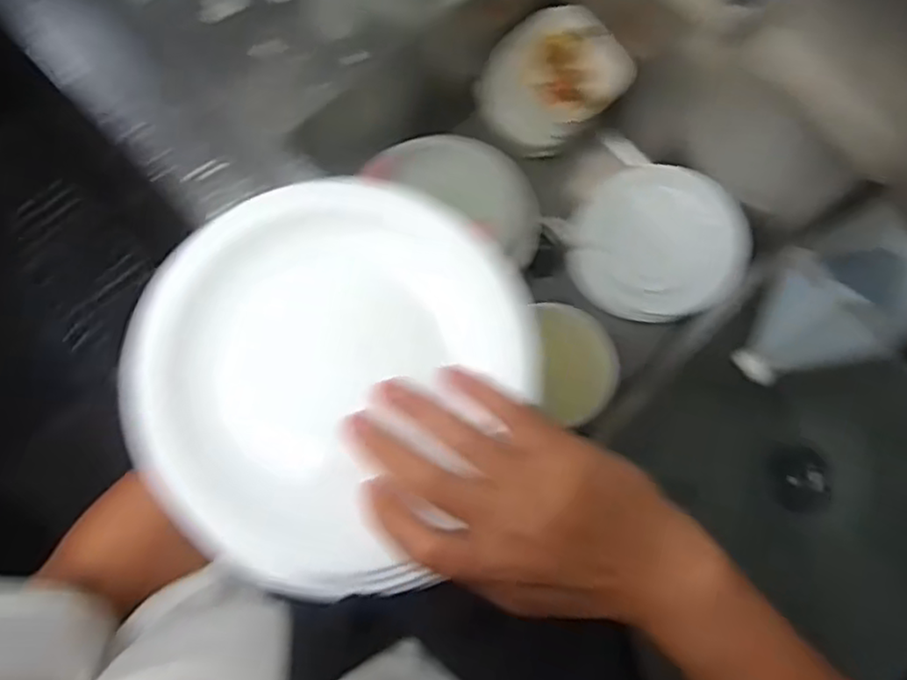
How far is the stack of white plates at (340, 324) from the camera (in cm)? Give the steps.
Edge pixels: (118, 388), (541, 388)
True span ≈ 21.3 cm
Span in the image = 541 - 118 = 423 px
Focal length ≈ 680 px
Distance = focal length · true span / span in the image = 680 · 21.3 / 423 = 34.2 cm
